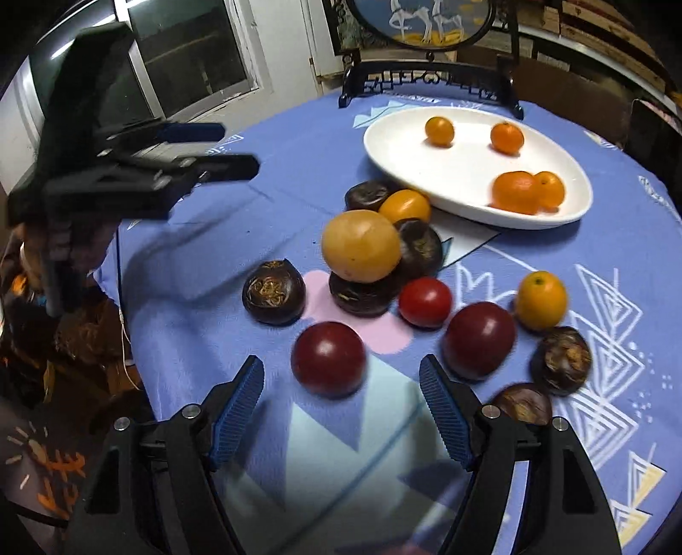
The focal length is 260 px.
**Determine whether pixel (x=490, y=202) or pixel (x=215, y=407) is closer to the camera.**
pixel (x=215, y=407)

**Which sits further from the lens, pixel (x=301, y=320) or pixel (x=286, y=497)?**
pixel (x=301, y=320)

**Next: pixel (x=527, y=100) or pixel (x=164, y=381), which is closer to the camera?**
pixel (x=164, y=381)

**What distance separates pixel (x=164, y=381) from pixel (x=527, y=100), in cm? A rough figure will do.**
140 cm

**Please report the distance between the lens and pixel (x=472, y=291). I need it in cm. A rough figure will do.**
16 cm

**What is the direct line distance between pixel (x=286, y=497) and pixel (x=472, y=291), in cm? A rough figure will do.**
16 cm

